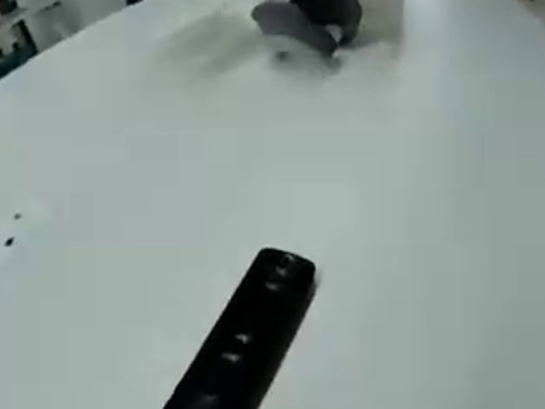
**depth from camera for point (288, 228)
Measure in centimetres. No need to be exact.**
The depth is 25 centimetres.

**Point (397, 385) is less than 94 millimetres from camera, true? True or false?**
False.

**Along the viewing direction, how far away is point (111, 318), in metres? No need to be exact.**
It's about 0.21 metres away.

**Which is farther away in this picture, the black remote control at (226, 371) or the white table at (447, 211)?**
The white table lies farther out.

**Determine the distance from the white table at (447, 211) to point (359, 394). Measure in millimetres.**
It comes to 153 millimetres.

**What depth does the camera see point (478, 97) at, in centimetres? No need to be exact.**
I'd estimate 38 centimetres.

